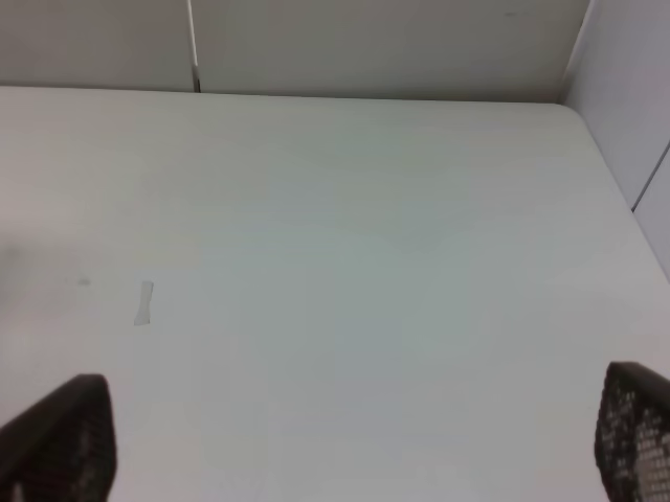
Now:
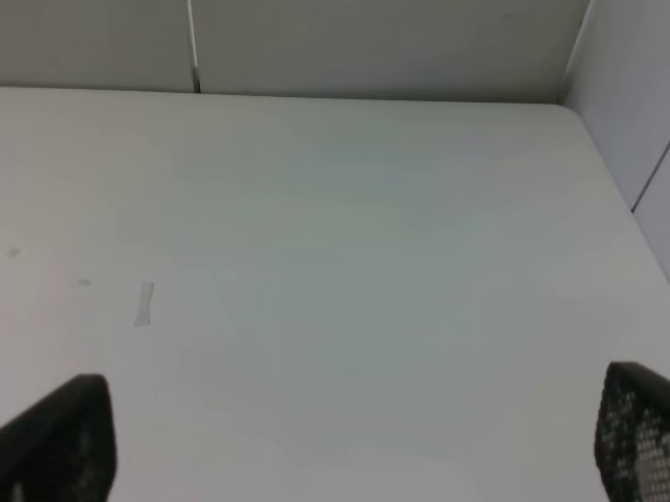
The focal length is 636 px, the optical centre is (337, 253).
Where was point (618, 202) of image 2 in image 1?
[618, 202]
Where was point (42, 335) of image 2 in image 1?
[41, 334]
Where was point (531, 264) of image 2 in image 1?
[532, 263]
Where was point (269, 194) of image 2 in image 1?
[269, 193]
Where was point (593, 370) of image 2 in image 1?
[593, 370]
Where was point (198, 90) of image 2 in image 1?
[198, 89]
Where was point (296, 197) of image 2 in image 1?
[296, 196]
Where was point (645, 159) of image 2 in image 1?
[646, 158]
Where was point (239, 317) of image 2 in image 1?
[238, 316]
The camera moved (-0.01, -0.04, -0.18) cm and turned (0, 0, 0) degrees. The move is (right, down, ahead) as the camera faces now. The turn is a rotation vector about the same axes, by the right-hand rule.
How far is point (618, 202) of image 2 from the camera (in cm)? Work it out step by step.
Match in image 1: (618, 202)
Lens distortion: small
With the camera's turn undone = (618, 202) rotated by (0, 0, 0) degrees = (618, 202)
Shift in x = 618 - 618 = 0 px, too small to triangulate
Estimated depth ≈ 59.8 cm
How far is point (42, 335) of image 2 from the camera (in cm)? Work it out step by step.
Match in image 1: (41, 334)
Lens distortion: small
With the camera's turn undone = (41, 334) rotated by (0, 0, 0) degrees = (41, 334)
Shift in x = 41 - 42 = -1 px, too small to triangulate
Estimated depth ≈ 44.9 cm
